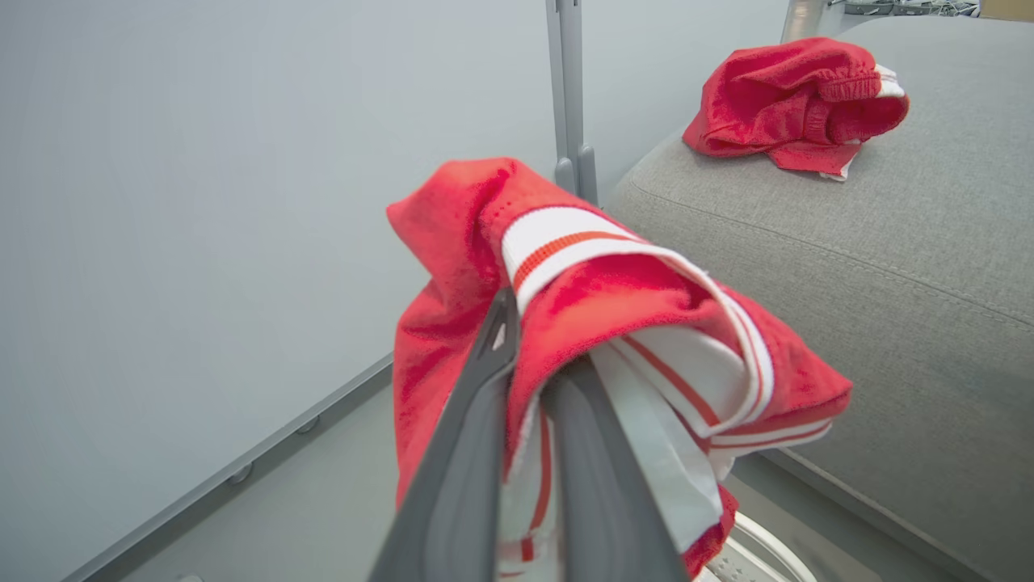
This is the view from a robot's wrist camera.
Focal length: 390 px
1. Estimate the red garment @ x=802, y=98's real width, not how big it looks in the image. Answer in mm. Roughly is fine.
The physical width of the red garment @ x=802, y=98 comes out to 110 mm.
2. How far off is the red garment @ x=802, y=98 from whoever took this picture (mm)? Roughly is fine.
The range from the camera to the red garment @ x=802, y=98 is 334 mm.
